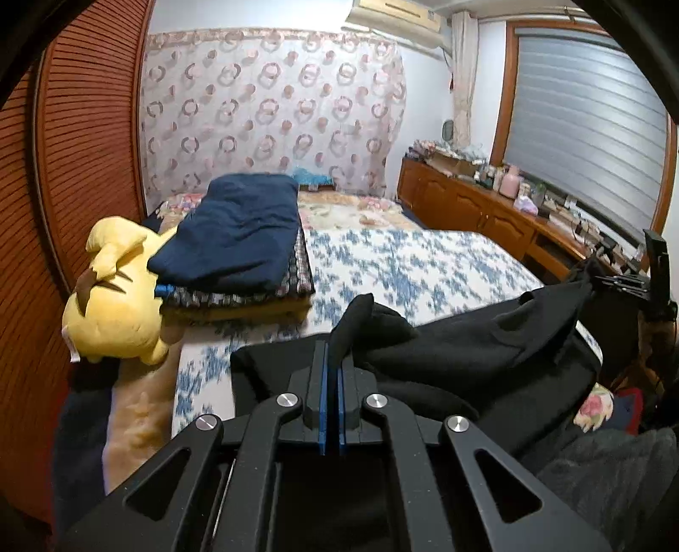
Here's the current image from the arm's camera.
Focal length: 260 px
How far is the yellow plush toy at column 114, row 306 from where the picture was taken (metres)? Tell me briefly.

Depth: 0.349 m.

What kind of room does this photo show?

It shows a bedroom with a large bed and a wooden cabinet along the wall.

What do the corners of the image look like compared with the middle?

Dark, with black curved edges at the top

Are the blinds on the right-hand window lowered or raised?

Lowered

